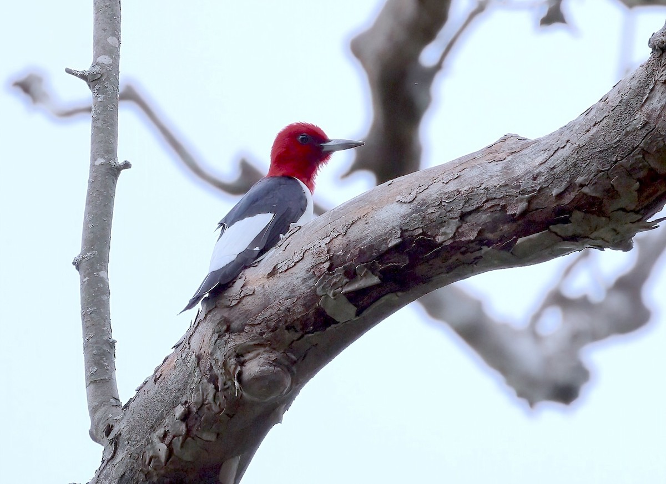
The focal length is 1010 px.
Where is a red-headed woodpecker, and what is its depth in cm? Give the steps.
Pixel: (270, 204)
Opposite edges: (181, 312), (322, 131)
Span in pixels = sqrt((322 - 181)**2 + (312 - 131)**2) = 229 px
Actual span ~ 19.5 cm
Distance from the camera = focal length * actual span / span in pixels = 1010 * 19.5 / 229 = 86.0 cm
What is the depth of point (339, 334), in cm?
64.0
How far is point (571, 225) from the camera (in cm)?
59.2
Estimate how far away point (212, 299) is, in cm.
67.3
